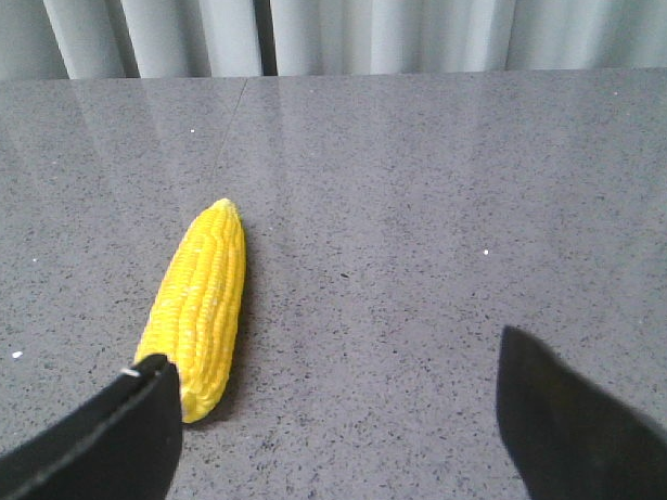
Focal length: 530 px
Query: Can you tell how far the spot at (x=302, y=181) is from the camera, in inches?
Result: 18.7 inches
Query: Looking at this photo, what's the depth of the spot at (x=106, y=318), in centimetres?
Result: 35.4 centimetres
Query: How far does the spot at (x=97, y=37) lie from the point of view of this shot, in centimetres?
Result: 64.5 centimetres
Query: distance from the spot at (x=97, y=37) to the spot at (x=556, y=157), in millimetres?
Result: 541 millimetres
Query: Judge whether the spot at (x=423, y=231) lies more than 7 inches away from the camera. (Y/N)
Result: Y
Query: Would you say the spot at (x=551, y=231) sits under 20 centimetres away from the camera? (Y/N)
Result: N
